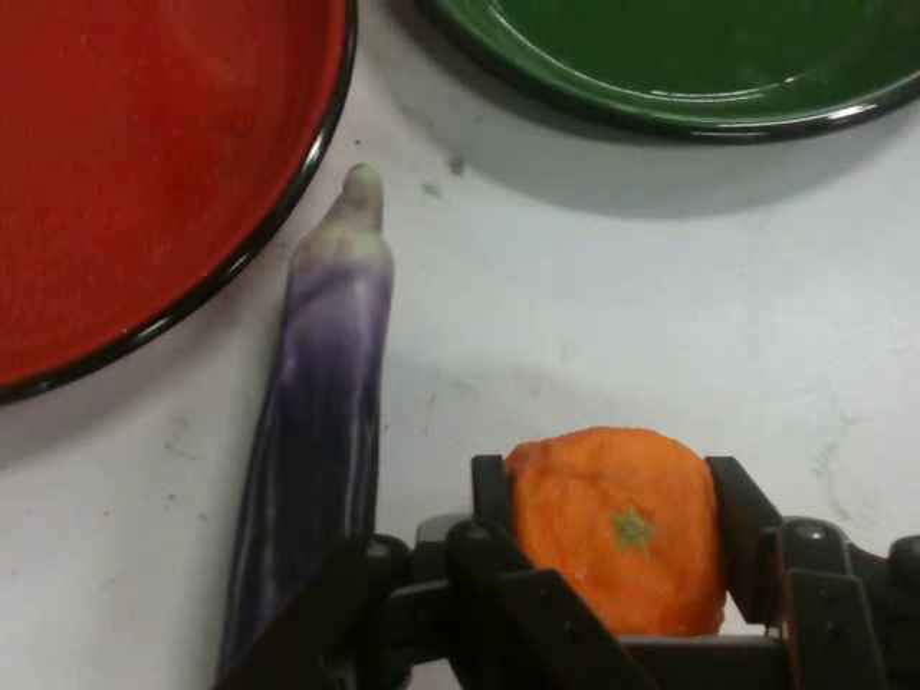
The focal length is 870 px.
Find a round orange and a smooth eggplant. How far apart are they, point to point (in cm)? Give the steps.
Round orange: at (615, 529), depth ≈ 15.5 cm
Smooth eggplant: at (324, 403), depth ≈ 21.9 cm
Gap across the image ≈ 6.5 cm
Depth gap = 21.9 − 15.5 = 6.4 cm
Distance = √(gap across the image² + depth gap²) = √(6.5² + 6.4²) = 9.1 cm
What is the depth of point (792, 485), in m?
0.246
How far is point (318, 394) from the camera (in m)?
0.219
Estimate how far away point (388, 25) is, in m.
0.292
